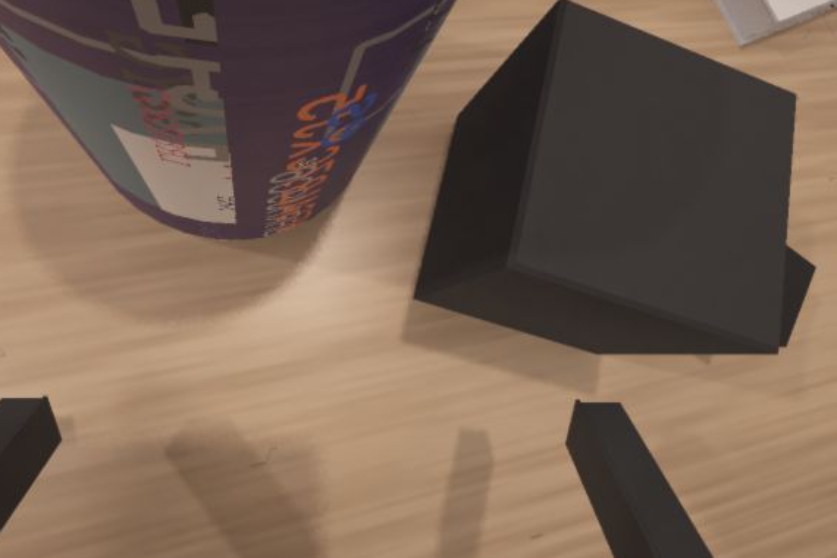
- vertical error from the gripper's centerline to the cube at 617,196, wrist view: up: 0.038 metres
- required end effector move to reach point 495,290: right: 0.037 metres, up: 0.016 metres and forward: 0.020 metres
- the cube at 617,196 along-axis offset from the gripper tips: 0.018 metres
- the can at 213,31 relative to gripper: left: 0.003 metres, up: 0.069 metres and back: 0.024 metres
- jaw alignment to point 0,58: left: 0.083 metres and up: 0.056 metres
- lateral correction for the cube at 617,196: right: 0.057 metres
